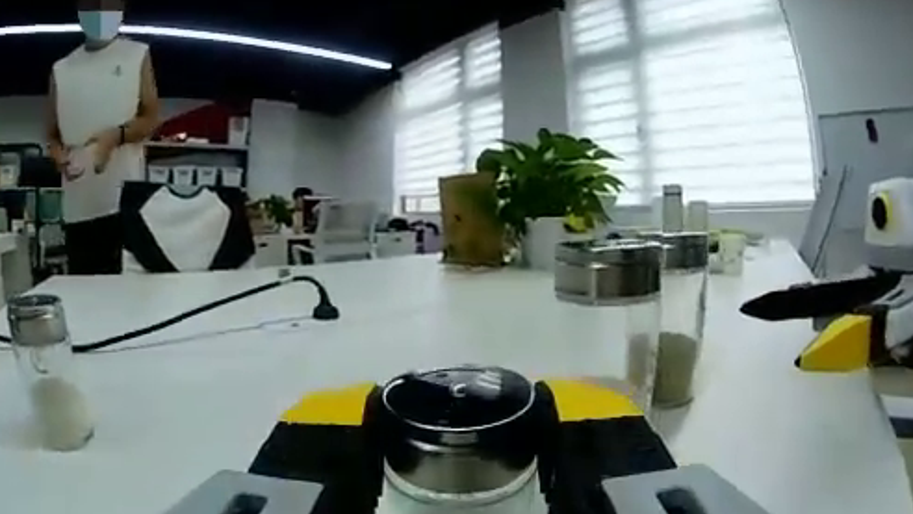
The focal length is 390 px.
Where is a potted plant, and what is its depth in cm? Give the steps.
Position in the image: (546, 195)
Edges: (500, 218), (606, 165)
Span in the image = sqrt((606 - 500)^2 + (218 - 165)^2) = 119 px
Physical span: about 30.3 cm
Depth = focal length * physical span / span in the image = 390 * 30.3 / 119 = 99.3 cm
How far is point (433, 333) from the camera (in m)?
0.438
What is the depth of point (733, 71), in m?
1.804
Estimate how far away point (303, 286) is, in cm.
70.2
